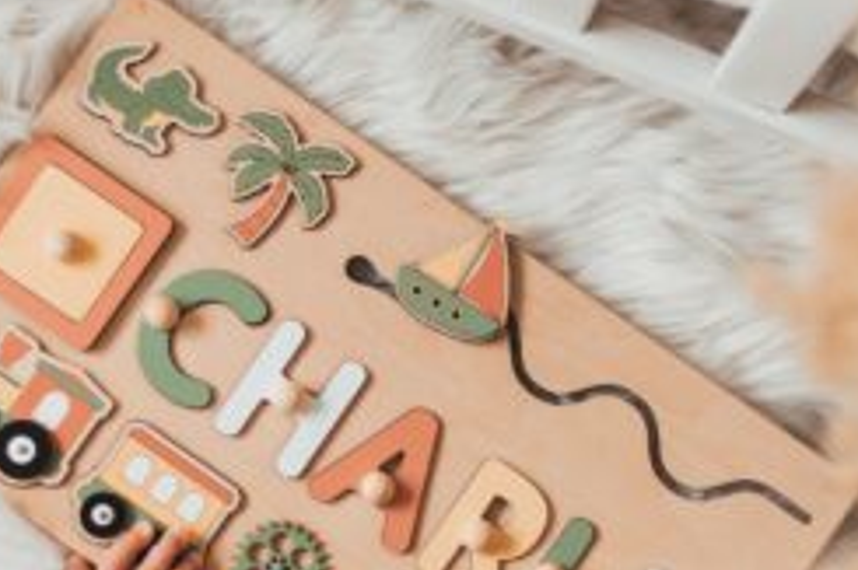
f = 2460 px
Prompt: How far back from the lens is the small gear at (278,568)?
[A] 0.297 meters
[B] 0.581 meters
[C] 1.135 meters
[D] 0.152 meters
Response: [C]

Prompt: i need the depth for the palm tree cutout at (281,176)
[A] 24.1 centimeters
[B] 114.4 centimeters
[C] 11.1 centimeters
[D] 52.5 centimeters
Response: [B]

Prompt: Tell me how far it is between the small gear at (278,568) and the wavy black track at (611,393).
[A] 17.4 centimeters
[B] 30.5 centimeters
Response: [A]

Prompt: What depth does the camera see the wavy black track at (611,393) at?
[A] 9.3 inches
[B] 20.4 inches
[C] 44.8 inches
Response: [C]

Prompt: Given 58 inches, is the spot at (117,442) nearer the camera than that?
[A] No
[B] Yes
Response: [B]

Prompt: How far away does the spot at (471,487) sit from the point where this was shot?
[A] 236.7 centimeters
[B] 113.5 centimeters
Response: [B]

